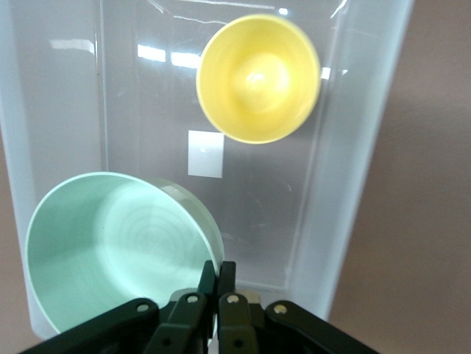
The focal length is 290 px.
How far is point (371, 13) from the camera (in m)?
0.23
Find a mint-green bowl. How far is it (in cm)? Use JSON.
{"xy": [113, 239], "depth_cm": 19.4}
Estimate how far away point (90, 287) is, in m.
0.19
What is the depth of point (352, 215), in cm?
28.8
